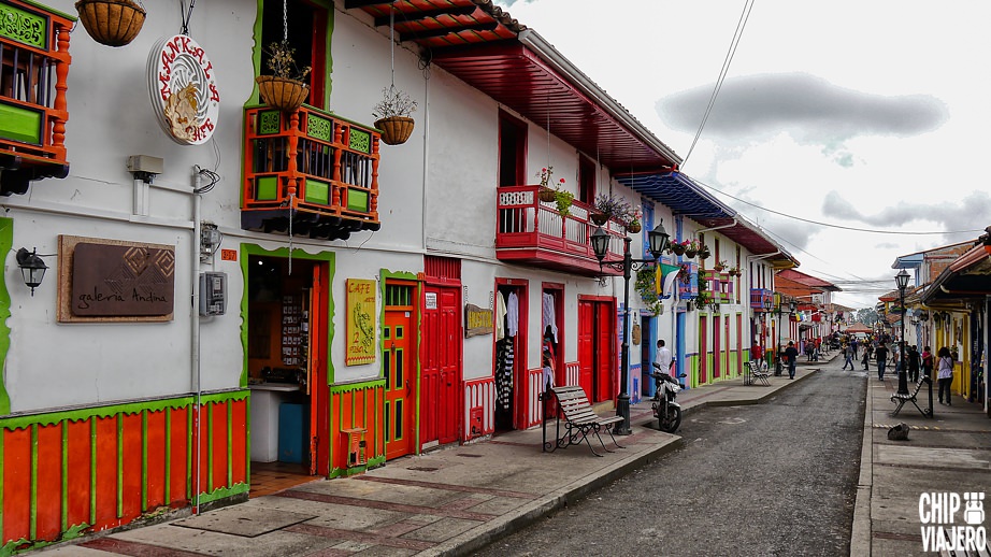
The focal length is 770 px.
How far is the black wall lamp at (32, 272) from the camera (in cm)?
598.8
